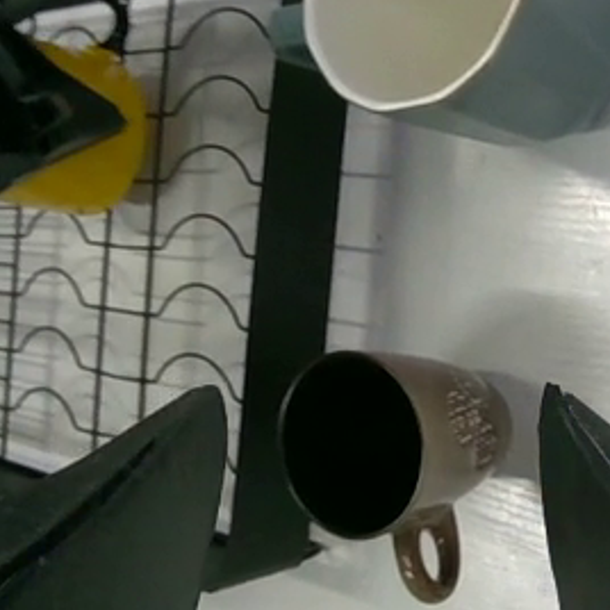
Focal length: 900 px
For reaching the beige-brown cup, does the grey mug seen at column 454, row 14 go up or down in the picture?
down

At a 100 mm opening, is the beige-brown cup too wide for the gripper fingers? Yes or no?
No

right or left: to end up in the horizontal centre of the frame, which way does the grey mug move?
left

